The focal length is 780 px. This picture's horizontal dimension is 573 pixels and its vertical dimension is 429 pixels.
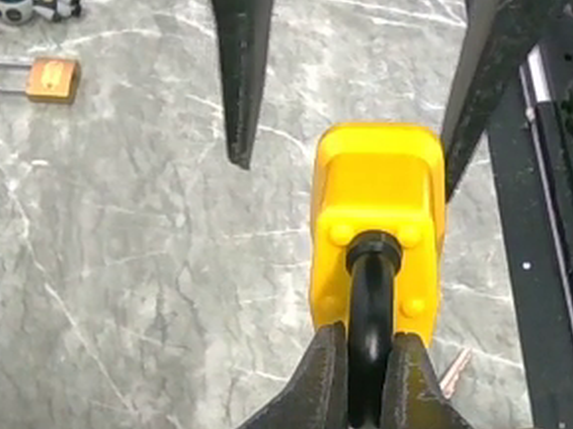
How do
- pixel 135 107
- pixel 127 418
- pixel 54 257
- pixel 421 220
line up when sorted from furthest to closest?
pixel 135 107 > pixel 54 257 > pixel 127 418 > pixel 421 220

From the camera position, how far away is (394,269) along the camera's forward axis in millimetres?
143

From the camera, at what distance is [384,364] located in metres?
0.125

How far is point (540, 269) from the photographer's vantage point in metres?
0.451

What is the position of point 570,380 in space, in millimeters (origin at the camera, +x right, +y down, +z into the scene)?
(159, 94, 414)

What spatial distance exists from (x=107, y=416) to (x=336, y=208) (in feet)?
1.002

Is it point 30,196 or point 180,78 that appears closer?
point 30,196

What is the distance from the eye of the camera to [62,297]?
1.477ft

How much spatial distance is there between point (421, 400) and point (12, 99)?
0.470 metres

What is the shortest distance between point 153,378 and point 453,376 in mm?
161

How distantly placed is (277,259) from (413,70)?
0.170 m

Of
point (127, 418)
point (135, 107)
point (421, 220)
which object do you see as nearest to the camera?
point (421, 220)

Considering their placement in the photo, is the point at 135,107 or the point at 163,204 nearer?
the point at 163,204

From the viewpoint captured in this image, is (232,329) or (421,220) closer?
(421,220)

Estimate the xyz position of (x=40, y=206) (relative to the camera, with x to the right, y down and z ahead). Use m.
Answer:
(-0.142, -0.004, 0.481)

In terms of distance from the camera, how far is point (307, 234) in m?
0.465

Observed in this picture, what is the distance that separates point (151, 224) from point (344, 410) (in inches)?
15.04

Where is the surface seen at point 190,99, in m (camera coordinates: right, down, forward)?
(-0.060, -0.073, 0.519)

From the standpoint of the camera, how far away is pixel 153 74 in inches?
20.89

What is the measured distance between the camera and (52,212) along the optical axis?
47.8 cm

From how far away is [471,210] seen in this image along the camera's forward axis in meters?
0.469

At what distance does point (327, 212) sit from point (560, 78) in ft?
1.357

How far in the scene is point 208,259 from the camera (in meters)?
0.459
